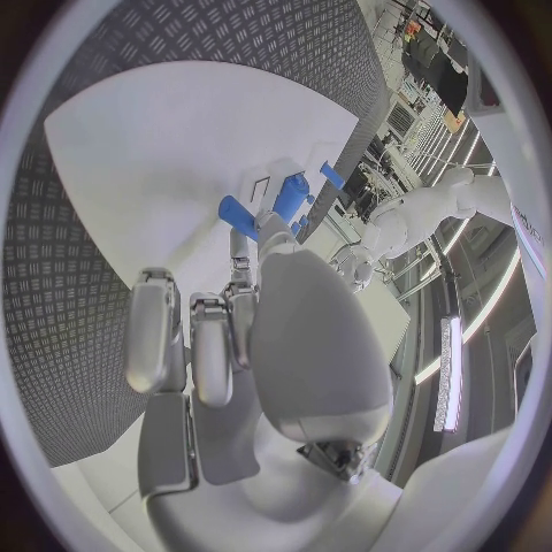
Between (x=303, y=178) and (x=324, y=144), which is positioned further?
(x=324, y=144)

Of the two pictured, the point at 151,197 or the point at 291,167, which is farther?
the point at 291,167

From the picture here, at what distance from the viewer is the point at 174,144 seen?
0.060 m

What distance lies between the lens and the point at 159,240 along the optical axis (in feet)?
0.299

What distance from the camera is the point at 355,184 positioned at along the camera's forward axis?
1548 mm

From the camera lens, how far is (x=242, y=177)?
119 millimetres

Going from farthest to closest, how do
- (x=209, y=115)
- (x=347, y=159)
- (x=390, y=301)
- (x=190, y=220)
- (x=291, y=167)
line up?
(x=390, y=301) → (x=347, y=159) → (x=291, y=167) → (x=190, y=220) → (x=209, y=115)

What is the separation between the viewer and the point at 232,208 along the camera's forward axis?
118mm

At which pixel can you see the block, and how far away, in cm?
(290, 196), 14.6 cm

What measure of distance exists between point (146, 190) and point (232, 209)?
66mm

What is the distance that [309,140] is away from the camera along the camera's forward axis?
0.512ft

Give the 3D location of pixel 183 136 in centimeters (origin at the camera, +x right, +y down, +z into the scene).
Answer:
(-4.6, -5.9, 6.1)

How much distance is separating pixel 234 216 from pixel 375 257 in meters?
0.361

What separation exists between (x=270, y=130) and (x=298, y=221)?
24.0cm

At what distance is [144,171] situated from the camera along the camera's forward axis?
5.6cm

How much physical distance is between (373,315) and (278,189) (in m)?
1.308

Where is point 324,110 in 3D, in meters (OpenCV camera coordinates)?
(0.062, -0.153, 0.134)

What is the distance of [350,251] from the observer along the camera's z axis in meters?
0.365
